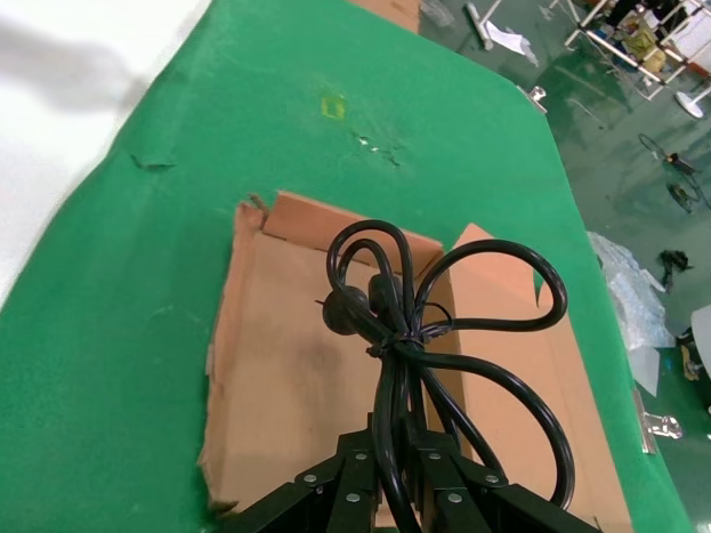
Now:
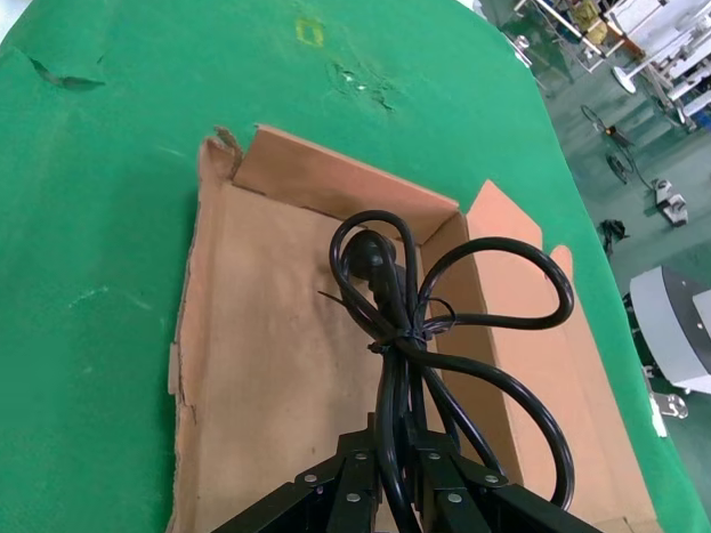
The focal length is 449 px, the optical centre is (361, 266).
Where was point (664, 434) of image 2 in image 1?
[652, 450]
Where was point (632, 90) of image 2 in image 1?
[699, 115]
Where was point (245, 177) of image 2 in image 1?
[271, 227]
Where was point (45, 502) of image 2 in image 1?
[129, 440]
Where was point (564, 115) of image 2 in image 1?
[624, 145]
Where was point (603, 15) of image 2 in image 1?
[660, 43]
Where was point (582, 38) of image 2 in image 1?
[639, 67]
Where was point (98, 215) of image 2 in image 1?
[168, 257]
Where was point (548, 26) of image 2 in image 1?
[602, 58]
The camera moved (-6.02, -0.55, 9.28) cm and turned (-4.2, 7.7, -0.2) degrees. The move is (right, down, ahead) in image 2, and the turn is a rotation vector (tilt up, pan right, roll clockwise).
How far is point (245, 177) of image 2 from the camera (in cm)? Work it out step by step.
Match in image 1: (271, 227)
Lens distortion: small
Without the rotation = (271, 227) rotated by (4.2, -7.7, 0.2) degrees = (205, 191)
Parallax in x = 205 - 245 = -40 px
Pixels from centre = 205 - 361 = -156 px
Depth = (focal length * move right - pixels from centre * move ahead) / parallax = (449 * (-6.02) - (-156) * 9.28) / (-40) = (-2702.98 - (-1447.68)) / (-40) = -1255.3 / (-40) = 31.4 cm
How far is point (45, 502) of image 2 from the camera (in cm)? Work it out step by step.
Match in image 1: (129, 440)
Lens distortion: small
Without the rotation = (129, 440) rotated by (4.2, -7.7, 0.2) degrees = (53, 415)
Parallax in y = 415 - 502 = -87 px
Pixels from centre = 415 - 266 = 149 px
Depth = (focal length * move down - pixels from centre * move ahead) / parallax = (449 * (-0.55) - 149 * 9.28) / (-87) = (-246.95 - 1382.72) / (-87) = -1629.67 / (-87) = 18.7 cm
